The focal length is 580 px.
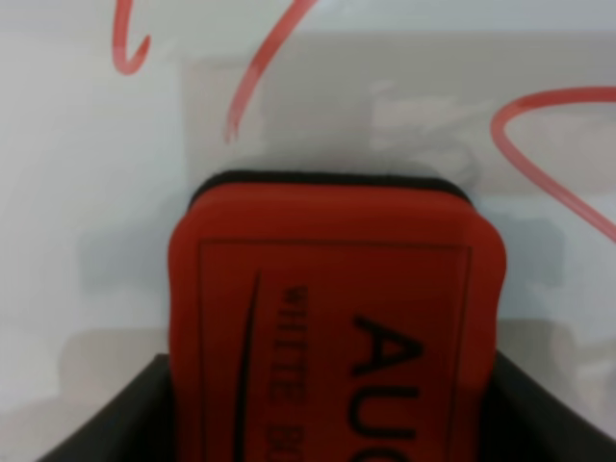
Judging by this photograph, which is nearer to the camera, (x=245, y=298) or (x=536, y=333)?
(x=245, y=298)

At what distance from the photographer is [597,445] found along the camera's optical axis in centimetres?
8.0

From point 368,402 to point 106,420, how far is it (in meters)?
0.046

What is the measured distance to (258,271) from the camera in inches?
4.00

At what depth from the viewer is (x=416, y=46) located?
11.2 centimetres

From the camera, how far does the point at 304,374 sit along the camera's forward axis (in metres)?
0.107

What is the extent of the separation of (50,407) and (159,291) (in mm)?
38

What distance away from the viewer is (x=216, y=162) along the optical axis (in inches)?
4.62

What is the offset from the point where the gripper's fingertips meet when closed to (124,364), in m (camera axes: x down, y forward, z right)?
(-0.001, 0.011, -0.044)

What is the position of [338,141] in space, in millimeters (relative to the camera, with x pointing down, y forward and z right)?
(-18, 117, 6)

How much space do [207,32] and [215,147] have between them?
0.021 meters

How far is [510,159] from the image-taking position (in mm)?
119

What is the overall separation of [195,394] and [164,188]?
41mm

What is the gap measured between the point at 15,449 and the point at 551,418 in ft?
0.384

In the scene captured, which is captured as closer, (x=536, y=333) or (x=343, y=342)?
(x=343, y=342)

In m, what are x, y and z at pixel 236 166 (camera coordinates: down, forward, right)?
(-0.013, 0.118, -0.015)

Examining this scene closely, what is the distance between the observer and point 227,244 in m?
0.100

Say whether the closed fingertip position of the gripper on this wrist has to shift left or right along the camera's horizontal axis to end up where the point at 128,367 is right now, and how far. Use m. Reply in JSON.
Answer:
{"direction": "left", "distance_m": 0.043}

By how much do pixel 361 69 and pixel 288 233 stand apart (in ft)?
0.120

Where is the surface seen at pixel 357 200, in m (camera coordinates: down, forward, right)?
(-0.005, 0.101, 0.008)

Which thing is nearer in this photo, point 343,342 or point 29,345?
point 343,342

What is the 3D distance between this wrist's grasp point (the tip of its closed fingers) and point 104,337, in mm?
48

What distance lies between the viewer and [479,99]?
115mm

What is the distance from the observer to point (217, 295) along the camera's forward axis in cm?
10.3
